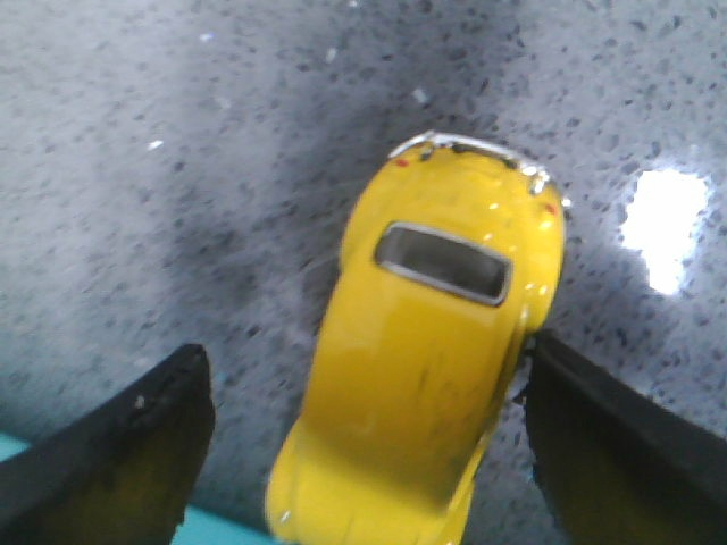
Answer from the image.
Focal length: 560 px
I need to know which of pixel (364, 333) and pixel (19, 157) is farther from the camera.
Answer: Pixel (19, 157)
distance from camera to pixel (431, 91)? A rough figure will do.
Answer: About 128 mm
Quick sanity check: pixel (460, 43) more than 60 mm out from the camera? Answer yes or no.
Answer: Yes
For this image, determine the depth of pixel (183, 239). A rough figure will do.
Answer: About 151 mm
What distance separates pixel (687, 317) from the camera? A rough figure will do.
Answer: About 121 mm
What's the camera depth reading for pixel (397, 22)? A rough figure will do.
Answer: About 128 mm
